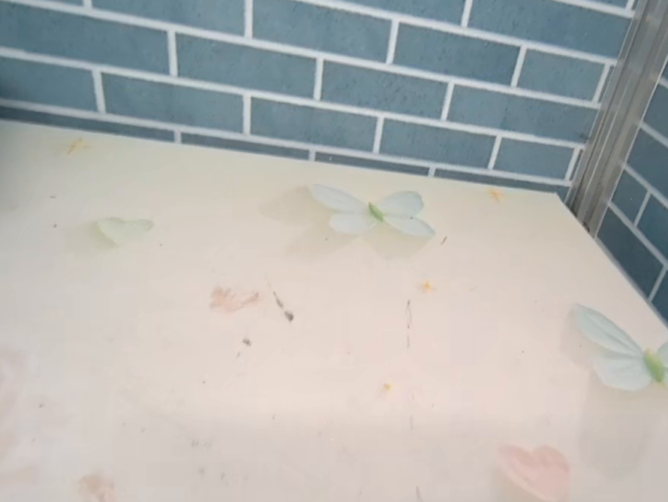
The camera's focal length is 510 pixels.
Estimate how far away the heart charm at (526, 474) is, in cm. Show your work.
Physical size ≈ 3.4 cm
Edge pixels: (502, 473), (569, 476)
Size in pixels = √((569 - 502)² + (476 - 473)²) = 67 px
Distance = focal length × physical size / size in pixels = 510 × 3.4 / 67 = 25.9 cm
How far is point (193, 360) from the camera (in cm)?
26.1
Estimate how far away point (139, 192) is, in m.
0.39
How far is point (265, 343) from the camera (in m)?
0.28
